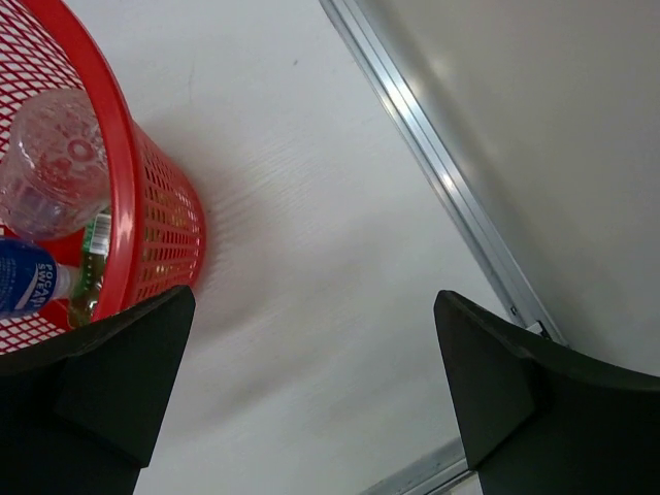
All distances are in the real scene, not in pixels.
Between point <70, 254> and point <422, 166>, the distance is 0.335 meters.
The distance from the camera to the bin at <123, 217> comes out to 0.162 meters.
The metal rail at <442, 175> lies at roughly 0.396 meters from the camera.
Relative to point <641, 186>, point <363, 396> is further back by 0.107 meters.
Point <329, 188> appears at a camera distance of 0.384 meters.
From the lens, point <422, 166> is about 0.396 meters away.
